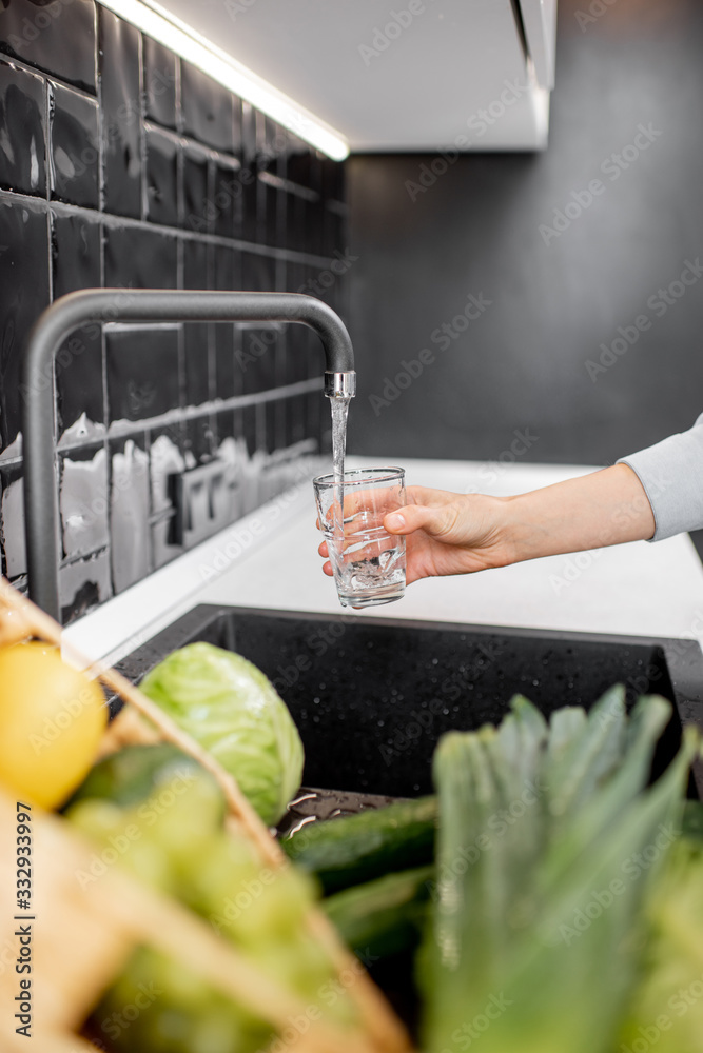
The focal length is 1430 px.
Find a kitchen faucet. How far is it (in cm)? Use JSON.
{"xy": [135, 311], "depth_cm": 103.2}
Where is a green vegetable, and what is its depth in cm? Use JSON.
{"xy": [232, 721], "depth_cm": 110.0}
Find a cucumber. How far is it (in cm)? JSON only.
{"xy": [366, 843], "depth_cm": 104.3}
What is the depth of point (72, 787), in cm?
97.3
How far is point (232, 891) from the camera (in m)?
0.885
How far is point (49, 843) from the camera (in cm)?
86.9
